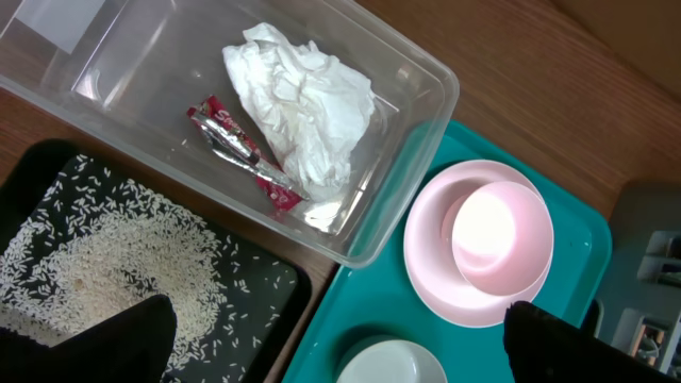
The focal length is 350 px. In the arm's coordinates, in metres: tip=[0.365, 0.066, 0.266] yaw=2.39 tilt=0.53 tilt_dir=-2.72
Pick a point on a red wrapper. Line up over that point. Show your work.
Red wrapper: pixel (284, 198)
Where the gripper would land: (290, 241)
Gap right in the picture ≈ -0.001 m
Gap up in the picture ≈ 0.033 m
Picture right, in the arm's axes = (cos(yaw), sin(yaw)) = (cos(2.39), sin(2.39)) = (-0.731, 0.683)
Picture up, in the arm's axes = (-sin(yaw), cos(yaw)) = (-0.683, -0.731)
Move = gap right × picture right + gap up × picture up = -0.001 × (-0.731, 0.683) + 0.033 × (-0.683, -0.731) = (-0.022, -0.025) m
New position = tip + move = (0.365, 0.066) + (-0.022, -0.025) = (0.343, 0.041) m
Length of the move = √((-0.022)² + (-0.025)²) = 0.033 m
Lined up before the move (within 0.02 m)? 0.033 ≥ 0.02, so no
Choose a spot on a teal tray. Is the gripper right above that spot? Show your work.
Teal tray: pixel (372, 306)
Where the gripper would land: (290, 241)
Gap right in the picture ≈ 0.097 m
Gap up in the picture ≈ -0.083 m
Picture right, in the arm's axes = (cos(yaw), sin(yaw)) = (cos(2.39), sin(2.39)) = (-0.731, 0.683)
Picture up, in the arm's axes = (-sin(yaw), cos(yaw)) = (-0.683, -0.731)
Move = gap right × picture right + gap up × picture up = 0.097 × (-0.731, 0.683) + (-0.083) × (-0.683, -0.731) = (-0.014, 0.127) m
New position = tip + move = (0.365, 0.066) + (-0.014, 0.127) = (0.351, 0.193) m
Length of the move = √((-0.014)² + 0.127²) = 0.128 m
Lined up (within 0.02 m)? 0.128 ≥ 0.02, so no
